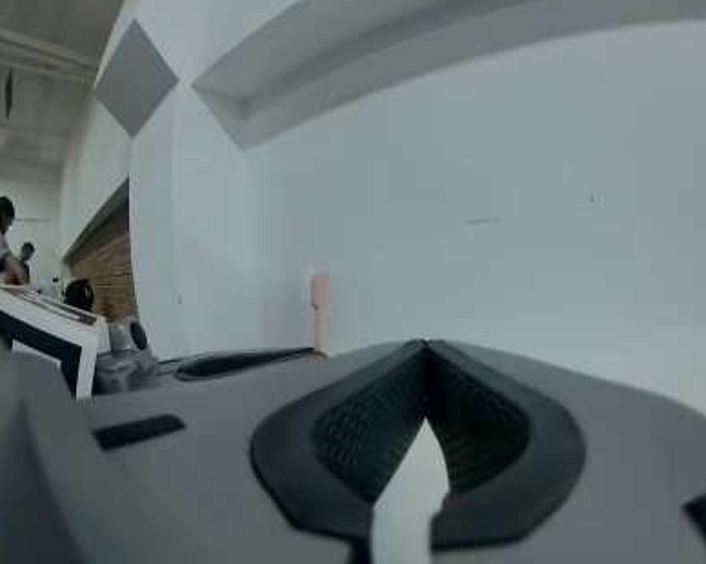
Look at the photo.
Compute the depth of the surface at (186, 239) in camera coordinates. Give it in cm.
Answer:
Estimated at 58.1 cm.
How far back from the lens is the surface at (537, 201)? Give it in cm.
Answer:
Looks like 33.5 cm.
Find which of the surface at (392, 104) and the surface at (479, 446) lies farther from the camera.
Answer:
The surface at (392, 104).
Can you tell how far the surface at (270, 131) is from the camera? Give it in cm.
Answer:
I'd estimate 60.8 cm.
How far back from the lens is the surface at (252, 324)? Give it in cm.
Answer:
It's roughly 71.2 cm from the lens.
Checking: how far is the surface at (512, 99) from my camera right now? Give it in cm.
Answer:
Approximately 31.4 cm.
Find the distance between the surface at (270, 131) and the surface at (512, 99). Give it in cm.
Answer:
~54.7 cm
